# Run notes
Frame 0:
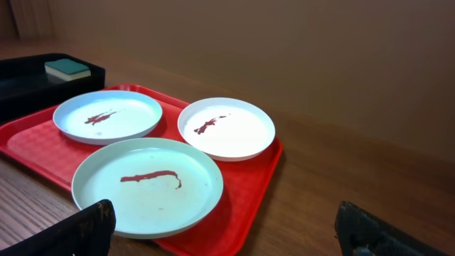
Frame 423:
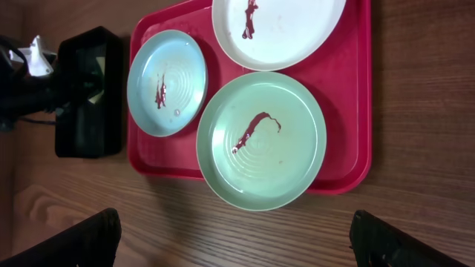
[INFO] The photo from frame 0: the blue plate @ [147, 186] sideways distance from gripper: 105 mm to the left
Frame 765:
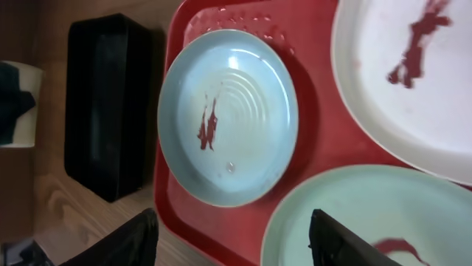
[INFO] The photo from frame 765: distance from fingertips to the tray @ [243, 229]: 183 mm
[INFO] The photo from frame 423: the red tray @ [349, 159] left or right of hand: right
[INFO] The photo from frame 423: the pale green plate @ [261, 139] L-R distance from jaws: 35 mm to the right
